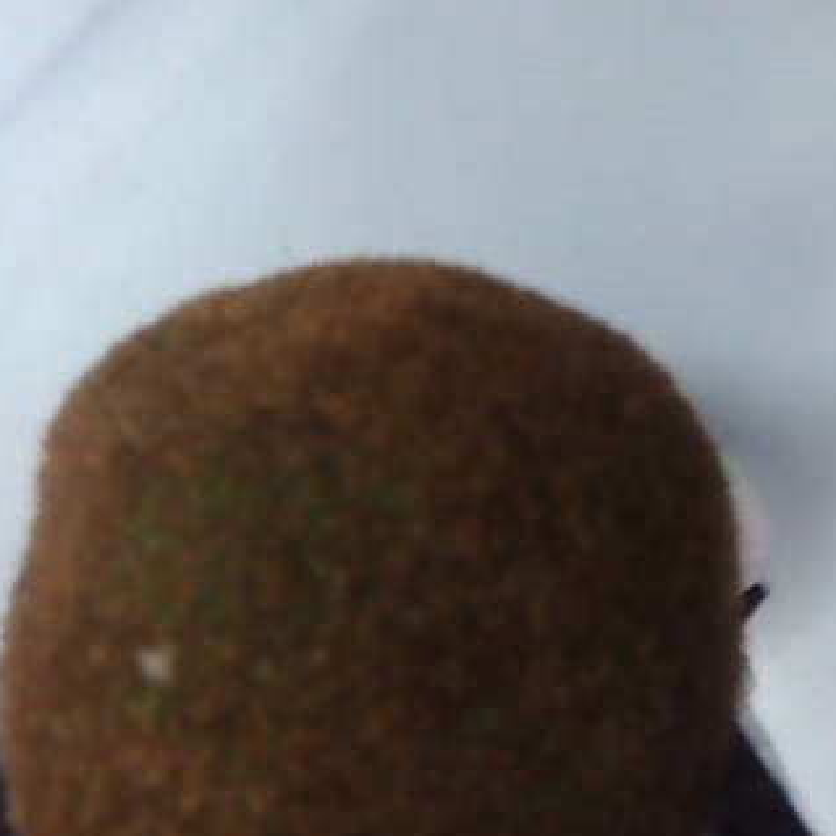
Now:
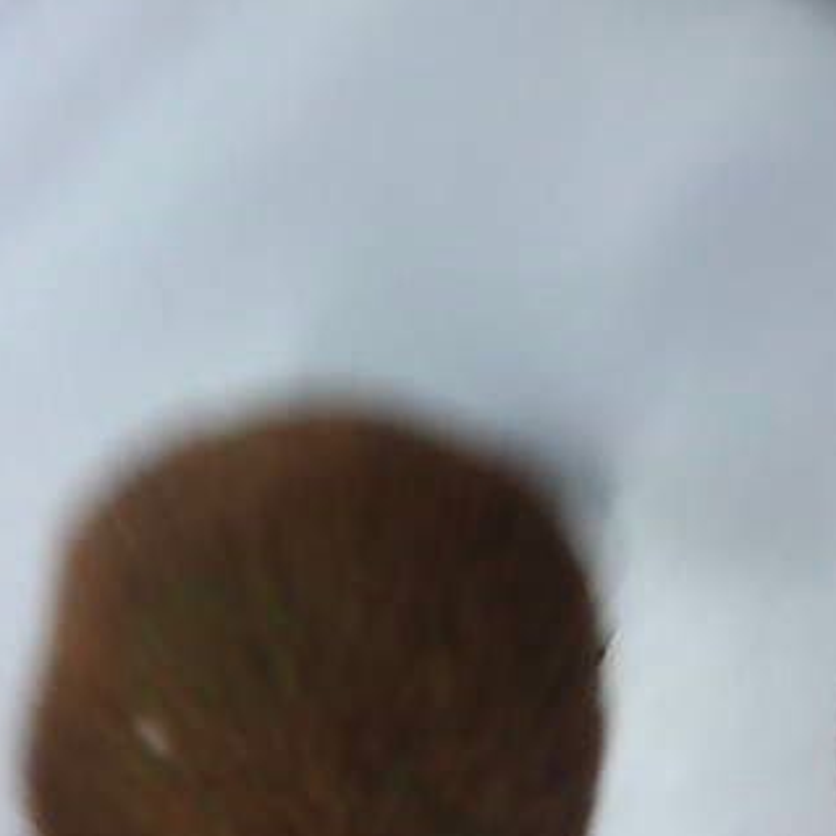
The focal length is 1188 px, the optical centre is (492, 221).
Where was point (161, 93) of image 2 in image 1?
[273, 14]
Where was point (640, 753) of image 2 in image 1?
[780, 718]
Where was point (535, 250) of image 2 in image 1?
[666, 177]
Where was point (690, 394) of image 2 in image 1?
out of view
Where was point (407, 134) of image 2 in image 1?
[529, 55]
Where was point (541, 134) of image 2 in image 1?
[673, 53]
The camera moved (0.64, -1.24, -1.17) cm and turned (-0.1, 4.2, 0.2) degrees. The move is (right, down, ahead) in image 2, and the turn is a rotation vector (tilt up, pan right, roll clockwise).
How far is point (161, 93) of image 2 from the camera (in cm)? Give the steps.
In image 1: (273, 14)
Lens distortion: small
Corrected for the turn = (273, 14) rotated by (0.1, -4.2, -0.2) degrees = (181, 9)
Shift in y = 9 - 93 = -84 px
Pixels from centre = 9 - 221 = -212 px
Depth = (focal length * move down - pixels from centre * move ahead) / shift = (1188 * (-1.24) - (-212) * (-1.17)) / (-84) = (-1473.12 - 248.04) / (-84) = -1721.16 / (-84) = 20.5 cm
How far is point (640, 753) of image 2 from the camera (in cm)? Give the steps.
In image 1: (780, 718)
Lens distortion: small
Corrected for the turn = (780, 718) rotated by (0.1, -4.2, -0.2) degrees = (691, 707)
Shift in x = 691 - 640 = 51 px
Pixels from centre = 691 - 492 = 199 px
Depth = (focal length * move right - pixels from centre * move ahead) / shift = (1188 * 0.64 - 199 * (-1.17)) / 51 = (760.32 - (-232.83)) / 51 = 993.15 / 51 = 19.5 cm
